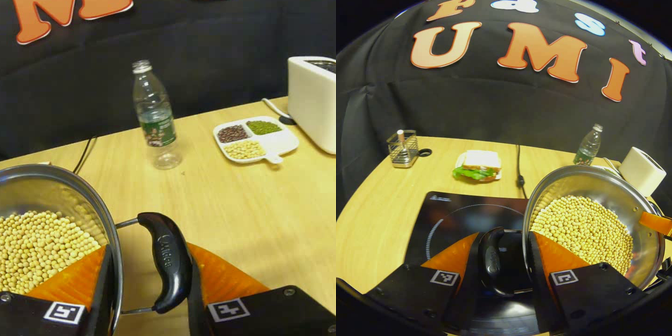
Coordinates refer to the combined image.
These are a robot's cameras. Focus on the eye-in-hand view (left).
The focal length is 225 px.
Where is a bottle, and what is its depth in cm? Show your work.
Location: (154, 114)
Edge pixels: (138, 119), (171, 110)
Size in the image = sqrt((171 - 138)^2 + (119 - 110)^2) = 34 px
Real size ≈ 5.9 cm
Depth = focal length * real size / size in the image = 225 * 5.9 / 34 = 39.0 cm
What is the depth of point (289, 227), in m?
0.236
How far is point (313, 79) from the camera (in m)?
0.289
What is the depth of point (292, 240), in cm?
21.8
